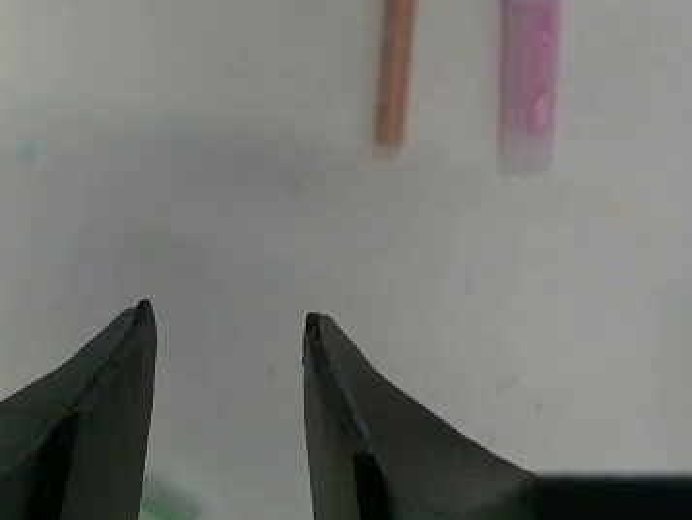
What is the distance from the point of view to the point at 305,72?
0.30 m

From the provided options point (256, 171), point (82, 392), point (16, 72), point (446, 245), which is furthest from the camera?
point (446, 245)

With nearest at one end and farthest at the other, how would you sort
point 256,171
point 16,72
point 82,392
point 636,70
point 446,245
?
1. point 82,392
2. point 16,72
3. point 256,171
4. point 446,245
5. point 636,70

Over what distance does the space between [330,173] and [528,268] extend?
4.41 inches

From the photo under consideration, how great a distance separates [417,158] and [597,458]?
0.630ft

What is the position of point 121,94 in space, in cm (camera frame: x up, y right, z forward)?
(6.1, -8.2, 26.8)

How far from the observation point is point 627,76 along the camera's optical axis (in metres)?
0.37

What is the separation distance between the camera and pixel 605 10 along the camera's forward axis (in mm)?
355

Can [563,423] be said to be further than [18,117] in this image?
Yes

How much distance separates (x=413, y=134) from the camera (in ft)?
1.06

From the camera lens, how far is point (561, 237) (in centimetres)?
36.9

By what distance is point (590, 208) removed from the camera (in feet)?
1.22

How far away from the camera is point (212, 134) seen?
28.6 centimetres

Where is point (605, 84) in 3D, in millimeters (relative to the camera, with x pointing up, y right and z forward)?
(82, 119, 363)

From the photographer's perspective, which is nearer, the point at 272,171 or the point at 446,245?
the point at 272,171

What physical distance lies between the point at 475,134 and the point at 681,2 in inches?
5.03

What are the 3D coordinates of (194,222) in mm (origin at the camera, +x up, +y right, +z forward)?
(15, -59, 290)

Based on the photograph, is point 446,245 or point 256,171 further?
point 446,245

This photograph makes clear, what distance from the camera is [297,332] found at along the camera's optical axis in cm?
31.8

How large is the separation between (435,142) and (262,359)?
0.12m

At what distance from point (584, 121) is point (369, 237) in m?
0.12

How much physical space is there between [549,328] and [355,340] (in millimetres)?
103

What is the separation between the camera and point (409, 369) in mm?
346
